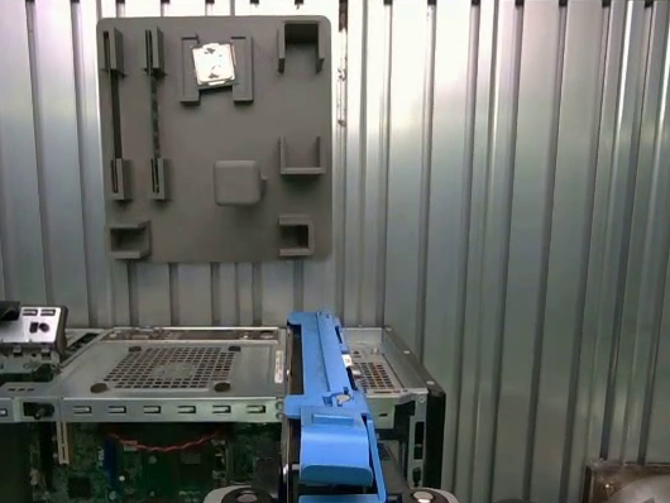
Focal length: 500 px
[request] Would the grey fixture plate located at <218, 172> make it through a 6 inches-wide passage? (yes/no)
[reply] No
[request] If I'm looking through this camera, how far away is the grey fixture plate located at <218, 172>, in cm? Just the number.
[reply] 32
